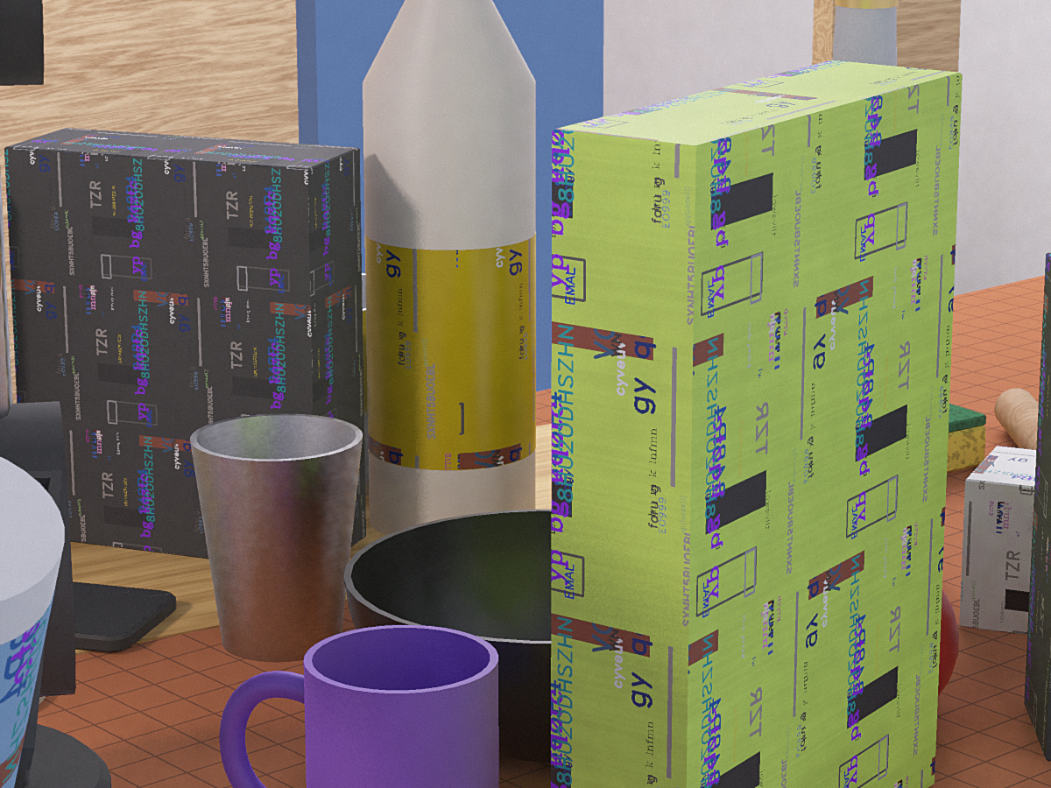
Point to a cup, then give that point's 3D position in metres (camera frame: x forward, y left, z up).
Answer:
(278,528), at (1.265, 0.111, -0.060)

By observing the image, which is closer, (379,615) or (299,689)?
(299,689)

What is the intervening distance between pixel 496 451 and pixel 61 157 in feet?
0.867

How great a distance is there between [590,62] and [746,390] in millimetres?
2183

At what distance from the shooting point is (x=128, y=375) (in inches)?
55.89

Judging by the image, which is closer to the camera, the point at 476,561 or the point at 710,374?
the point at 710,374

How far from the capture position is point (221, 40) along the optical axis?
16.671 feet

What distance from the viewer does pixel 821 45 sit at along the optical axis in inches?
134.14

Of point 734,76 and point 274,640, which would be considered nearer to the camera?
point 274,640

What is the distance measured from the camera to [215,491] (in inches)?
50.00

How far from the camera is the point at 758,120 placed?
0.972 meters

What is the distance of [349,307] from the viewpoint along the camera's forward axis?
1417 millimetres

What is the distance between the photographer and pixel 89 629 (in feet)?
4.286

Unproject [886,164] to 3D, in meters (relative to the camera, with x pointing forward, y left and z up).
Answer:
(1.036, -0.133, 0.084)

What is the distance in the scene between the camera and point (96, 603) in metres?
1.340

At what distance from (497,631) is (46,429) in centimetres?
30.4

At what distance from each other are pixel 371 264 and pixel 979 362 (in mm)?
531

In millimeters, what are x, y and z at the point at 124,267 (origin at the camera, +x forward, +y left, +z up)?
(1405, 199, 63)
